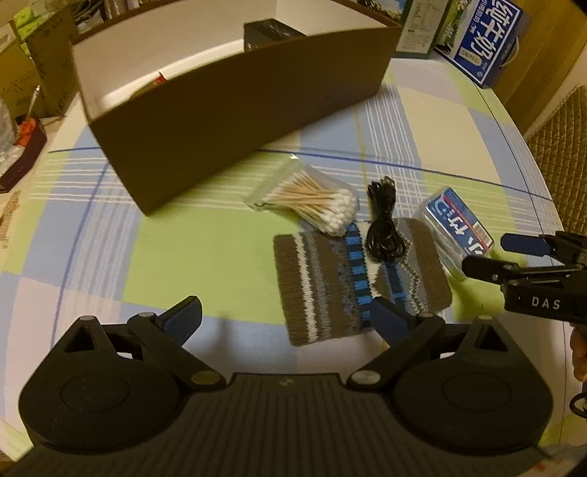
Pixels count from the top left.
A straight line from the striped knitted pouch at (352,282) to the brown open box at (227,91) would be seven inches long.
The distance between the camera and the brown open box at (227,91) comes out to seven inches.
Depth-wise, of point (135,43) and the striped knitted pouch at (352,282), the nearer is the striped knitted pouch at (352,282).
The image puts point (456,66) at a depth of seventeen inches.
The estimated depth of point (400,56) from the camera is sixteen inches.
Of point (473,154) and point (134,348), the one nearer the lens is point (134,348).
Point (203,18) is at a depth of twelve inches.
